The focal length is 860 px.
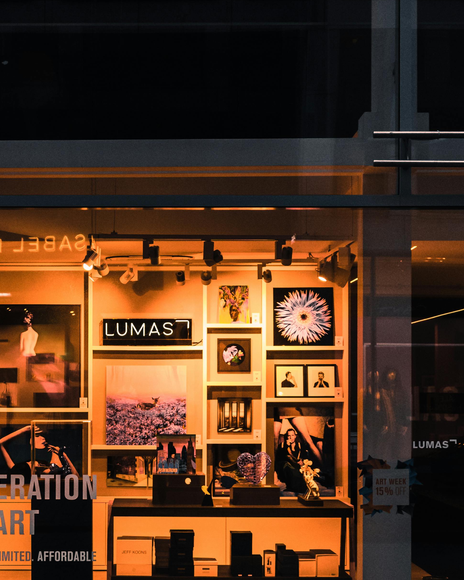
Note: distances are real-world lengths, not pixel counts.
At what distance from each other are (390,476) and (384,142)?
2678mm

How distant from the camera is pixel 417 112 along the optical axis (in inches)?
279

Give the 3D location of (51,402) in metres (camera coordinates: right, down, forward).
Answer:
(-1.49, 0.93, 6.95)

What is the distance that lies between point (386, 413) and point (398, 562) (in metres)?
1.19

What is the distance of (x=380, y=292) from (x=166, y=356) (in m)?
1.94

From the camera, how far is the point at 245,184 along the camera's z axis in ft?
22.8

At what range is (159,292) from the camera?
7403 mm

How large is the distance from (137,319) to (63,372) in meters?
0.83

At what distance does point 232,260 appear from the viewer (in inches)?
285

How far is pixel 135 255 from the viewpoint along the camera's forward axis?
7121 mm

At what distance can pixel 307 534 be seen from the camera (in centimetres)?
710

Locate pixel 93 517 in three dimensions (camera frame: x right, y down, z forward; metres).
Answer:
(-1.13, 1.86, 6.92)

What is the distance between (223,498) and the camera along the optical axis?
736 cm

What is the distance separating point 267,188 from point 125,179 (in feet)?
3.73

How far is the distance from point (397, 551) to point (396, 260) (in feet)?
7.66

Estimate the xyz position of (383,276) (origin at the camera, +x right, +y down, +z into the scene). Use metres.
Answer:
(1.21, -0.10, 7.11)

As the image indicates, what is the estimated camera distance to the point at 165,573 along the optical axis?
7.11 metres

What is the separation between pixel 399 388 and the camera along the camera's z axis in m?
7.06
